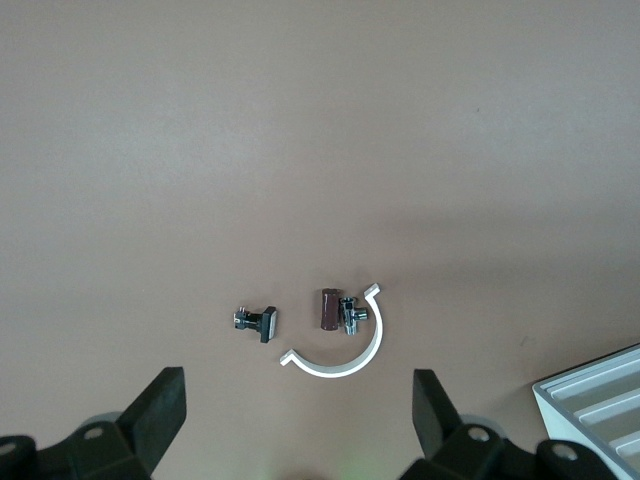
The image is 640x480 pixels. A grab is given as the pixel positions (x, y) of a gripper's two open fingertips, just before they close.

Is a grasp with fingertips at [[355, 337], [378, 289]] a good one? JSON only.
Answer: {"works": false, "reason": "slips"}

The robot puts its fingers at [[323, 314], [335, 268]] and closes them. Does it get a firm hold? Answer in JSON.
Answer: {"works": false, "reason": "finger_hits_object"}

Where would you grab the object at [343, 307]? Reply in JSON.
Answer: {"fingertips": [[334, 332], [348, 289]]}

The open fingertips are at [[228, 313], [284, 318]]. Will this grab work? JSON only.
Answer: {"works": true}

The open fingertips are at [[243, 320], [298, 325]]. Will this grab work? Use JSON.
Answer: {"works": false, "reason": "finger_hits_object"}

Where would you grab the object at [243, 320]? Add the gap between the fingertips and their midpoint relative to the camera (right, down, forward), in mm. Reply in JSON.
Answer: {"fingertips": [[256, 306], [257, 342]], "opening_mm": 62, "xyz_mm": [-106, 128, 618]}

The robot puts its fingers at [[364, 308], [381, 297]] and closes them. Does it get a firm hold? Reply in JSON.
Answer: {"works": false, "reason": "blocked"}

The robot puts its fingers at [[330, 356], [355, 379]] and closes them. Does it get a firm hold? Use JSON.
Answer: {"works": true}

